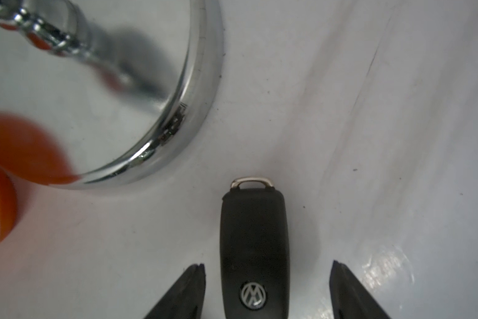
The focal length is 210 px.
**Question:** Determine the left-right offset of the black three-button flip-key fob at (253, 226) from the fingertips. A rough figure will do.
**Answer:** 7 mm left.

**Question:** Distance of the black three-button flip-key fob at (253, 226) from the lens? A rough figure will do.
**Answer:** 100 mm.

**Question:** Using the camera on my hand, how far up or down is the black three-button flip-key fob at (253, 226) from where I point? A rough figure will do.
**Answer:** 16 mm up.

